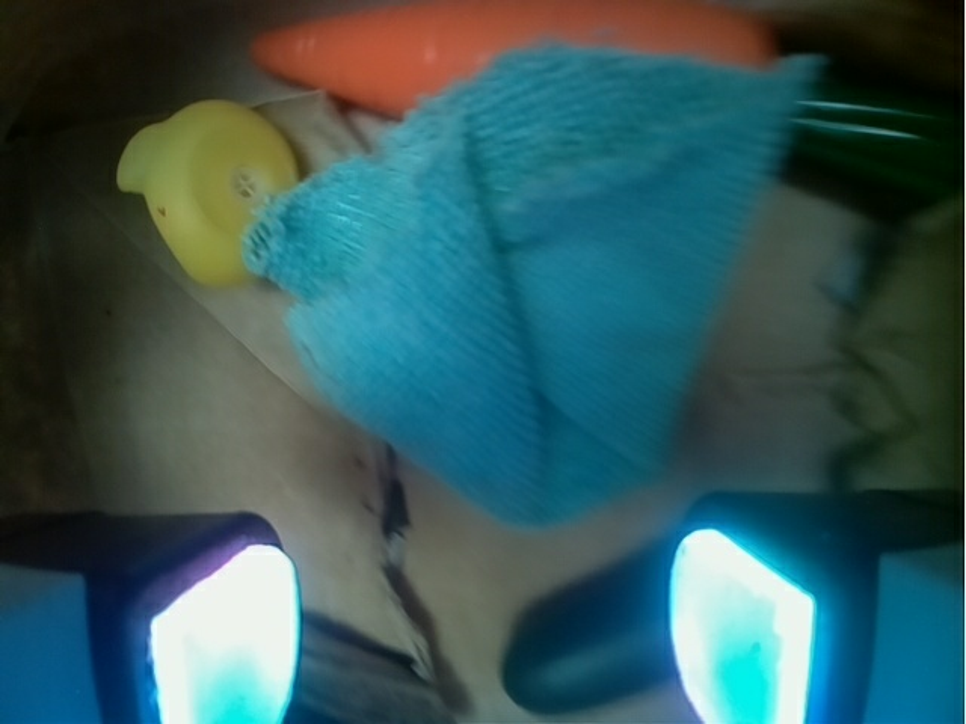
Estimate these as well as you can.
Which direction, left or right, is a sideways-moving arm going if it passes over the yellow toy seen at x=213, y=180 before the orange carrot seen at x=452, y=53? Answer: right
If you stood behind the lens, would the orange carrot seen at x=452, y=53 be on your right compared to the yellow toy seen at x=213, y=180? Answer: yes
